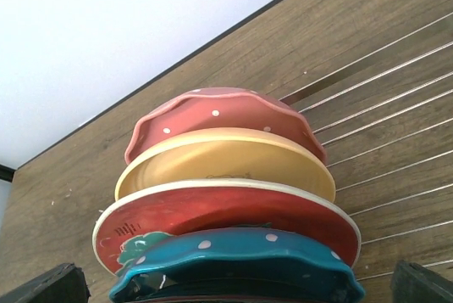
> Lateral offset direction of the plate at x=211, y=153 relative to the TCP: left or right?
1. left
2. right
1. left
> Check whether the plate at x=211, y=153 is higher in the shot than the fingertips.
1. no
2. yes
2. yes
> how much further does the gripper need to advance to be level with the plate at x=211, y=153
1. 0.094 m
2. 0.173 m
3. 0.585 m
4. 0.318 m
2. 0.173 m
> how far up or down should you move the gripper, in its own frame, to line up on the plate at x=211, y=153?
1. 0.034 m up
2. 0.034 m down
2. 0.034 m down
